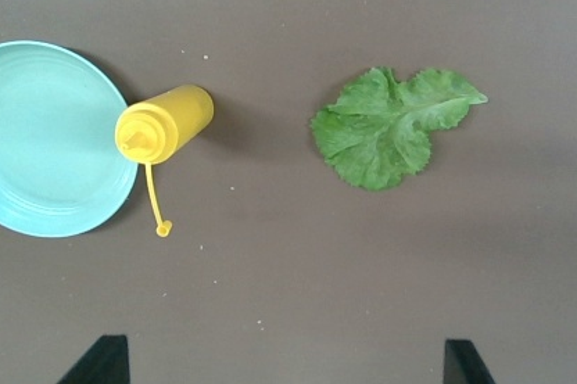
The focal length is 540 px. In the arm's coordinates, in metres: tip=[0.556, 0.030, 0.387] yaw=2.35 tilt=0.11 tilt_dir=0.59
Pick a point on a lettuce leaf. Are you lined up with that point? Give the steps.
Lettuce leaf: at (371, 133)
Going straight down, the gripper lands at: (319, 131)
Gap right in the picture ≈ 0.051 m
Gap up in the picture ≈ -0.003 m
Picture right, in the arm's axes = (cos(yaw), sin(yaw)) = (cos(2.35), sin(2.35)) = (-0.703, 0.711)
Picture up, in the arm's axes = (-sin(yaw), cos(yaw)) = (-0.711, -0.703)
Move = gap right * picture right + gap up * picture up = 0.051 * (-0.703, 0.711) + (-0.003) * (-0.711, -0.703) = (-0.034, 0.038) m
Target = tip + move = (0.556, 0.030) + (-0.034, 0.038) = (0.522, 0.068) m
Distance to move = sqrt((-0.034)^2 + 0.038^2) = 0.051 m
Lined up (within 0.02 m)? 0.051 >= 0.02, so no
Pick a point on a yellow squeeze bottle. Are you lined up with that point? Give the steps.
Yellow squeeze bottle: at (154, 126)
Going straight down, the gripper lands at: (319, 131)
Gap right in the picture ≈ -0.116 m
Gap up in the picture ≈ 0.030 m
Picture right, in the arm's axes = (cos(yaw), sin(yaw)) = (cos(2.35), sin(2.35)) = (-0.703, 0.711)
Picture up, in the arm's axes = (-sin(yaw), cos(yaw)) = (-0.711, -0.703)
Move = gap right * picture right + gap up * picture up = -0.116 * (-0.703, 0.711) + 0.030 * (-0.711, -0.703) = (0.060, -0.104) m
Target = tip + move = (0.556, 0.030) + (0.060, -0.104) = (0.616, -0.074) m
Distance to move = sqrt(0.060^2 + (-0.104)^2) = 0.120 m
Lined up (within 0.02 m)? 0.120 >= 0.02, so no
